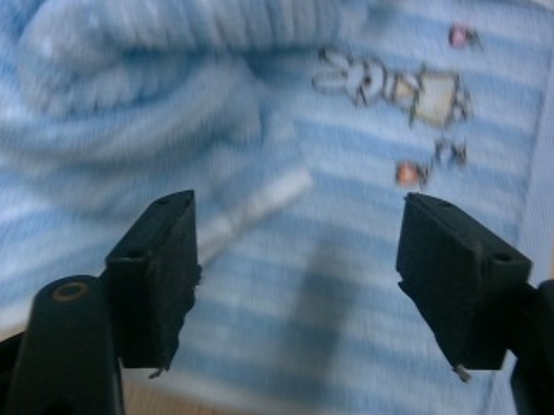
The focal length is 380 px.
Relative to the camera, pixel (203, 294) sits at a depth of 14.2 centimetres.
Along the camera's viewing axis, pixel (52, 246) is 14.0 centimetres out.
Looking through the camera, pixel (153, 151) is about 14.0 centimetres away.
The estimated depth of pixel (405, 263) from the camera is 10.0 centimetres.
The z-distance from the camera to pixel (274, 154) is 14.9 centimetres.
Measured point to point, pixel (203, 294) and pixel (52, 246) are 6.0 centimetres apart.
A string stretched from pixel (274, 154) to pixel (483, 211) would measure 8.3 centimetres.
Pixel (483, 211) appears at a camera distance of 14.5 centimetres.
